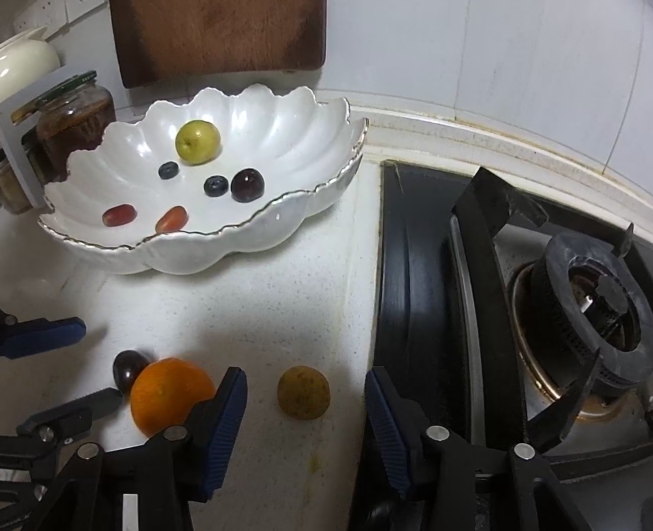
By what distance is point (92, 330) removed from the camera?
0.168 m

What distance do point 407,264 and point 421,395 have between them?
0.311 feet

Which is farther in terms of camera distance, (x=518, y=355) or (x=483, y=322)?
(x=483, y=322)

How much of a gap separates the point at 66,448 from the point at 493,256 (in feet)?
0.905

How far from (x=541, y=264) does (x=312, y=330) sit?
0.152 meters

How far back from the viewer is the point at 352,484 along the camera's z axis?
11.9cm

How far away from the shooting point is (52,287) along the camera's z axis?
0.632ft

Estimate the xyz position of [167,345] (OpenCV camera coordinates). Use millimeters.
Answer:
(-96, 48, 166)

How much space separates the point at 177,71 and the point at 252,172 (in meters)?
0.200

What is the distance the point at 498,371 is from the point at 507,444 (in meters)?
0.036

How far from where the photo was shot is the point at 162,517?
40mm

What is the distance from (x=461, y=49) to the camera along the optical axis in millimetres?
254

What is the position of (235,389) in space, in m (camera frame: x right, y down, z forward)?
(-0.032, 0.044, 0.100)

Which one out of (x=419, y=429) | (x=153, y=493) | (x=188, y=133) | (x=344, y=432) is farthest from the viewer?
(x=188, y=133)

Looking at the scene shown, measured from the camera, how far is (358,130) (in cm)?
22.7

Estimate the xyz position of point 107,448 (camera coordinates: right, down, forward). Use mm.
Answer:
(-120, 99, 116)

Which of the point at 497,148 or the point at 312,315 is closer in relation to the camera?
the point at 312,315

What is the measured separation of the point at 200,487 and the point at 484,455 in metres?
0.076

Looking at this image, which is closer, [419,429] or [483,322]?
[419,429]

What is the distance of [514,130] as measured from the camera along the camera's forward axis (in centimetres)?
30.8

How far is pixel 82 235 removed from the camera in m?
0.181

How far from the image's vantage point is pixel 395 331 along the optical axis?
175 mm

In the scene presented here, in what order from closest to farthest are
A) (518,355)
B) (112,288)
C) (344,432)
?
1. (518,355)
2. (344,432)
3. (112,288)
